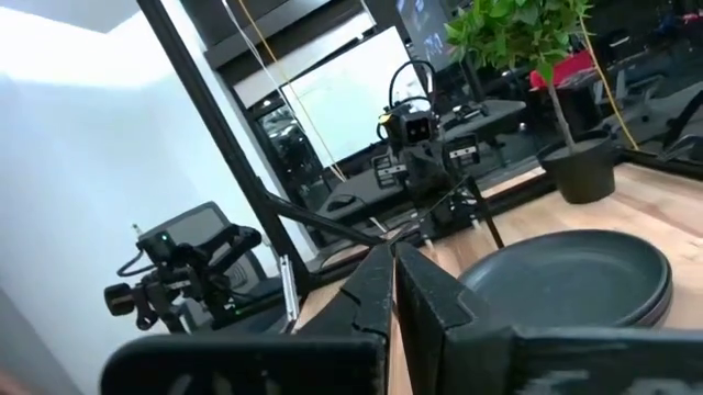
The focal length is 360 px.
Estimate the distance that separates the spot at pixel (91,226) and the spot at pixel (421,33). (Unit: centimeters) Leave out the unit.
275

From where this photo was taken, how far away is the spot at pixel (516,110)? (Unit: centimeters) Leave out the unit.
104

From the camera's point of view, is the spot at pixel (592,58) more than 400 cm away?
no

